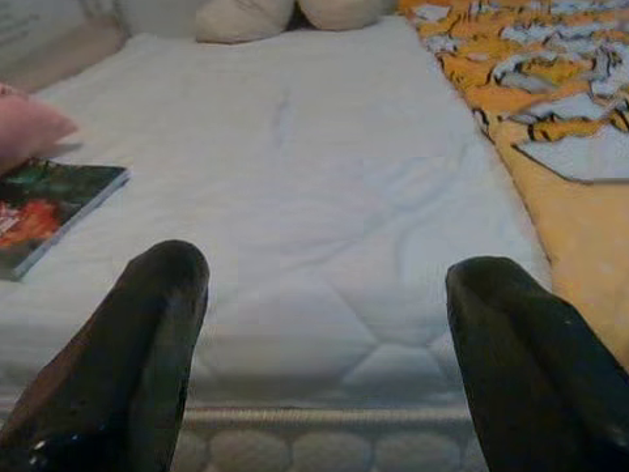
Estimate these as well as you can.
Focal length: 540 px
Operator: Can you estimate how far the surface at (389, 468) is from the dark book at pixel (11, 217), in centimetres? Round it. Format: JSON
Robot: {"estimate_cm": 43}
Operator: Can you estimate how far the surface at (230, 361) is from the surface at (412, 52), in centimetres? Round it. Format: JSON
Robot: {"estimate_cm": 79}
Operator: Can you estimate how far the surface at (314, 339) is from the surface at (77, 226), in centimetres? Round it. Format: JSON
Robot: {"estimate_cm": 27}
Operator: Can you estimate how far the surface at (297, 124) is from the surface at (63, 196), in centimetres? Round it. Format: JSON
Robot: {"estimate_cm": 32}
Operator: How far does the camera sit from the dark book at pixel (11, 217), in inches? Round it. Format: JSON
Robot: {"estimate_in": 21}
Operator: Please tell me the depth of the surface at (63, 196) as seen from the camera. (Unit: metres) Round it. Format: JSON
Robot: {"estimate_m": 0.56}
